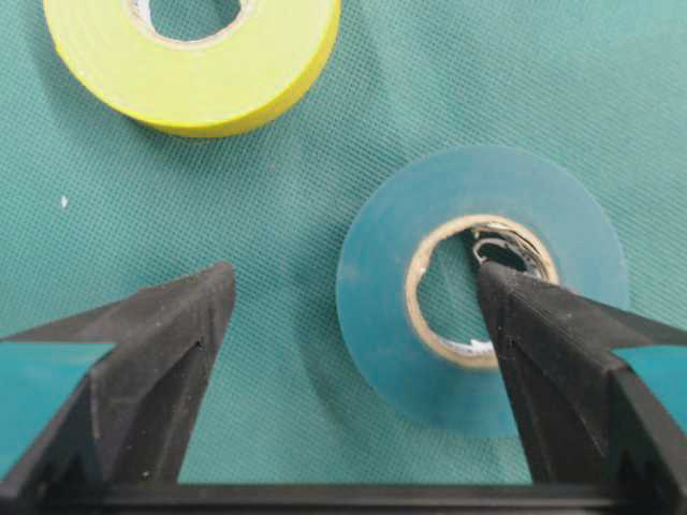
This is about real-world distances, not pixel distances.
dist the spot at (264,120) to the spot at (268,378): 69mm.
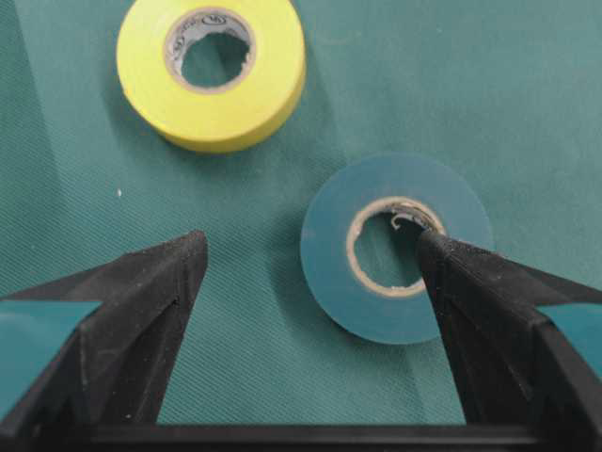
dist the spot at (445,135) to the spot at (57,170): 160mm.
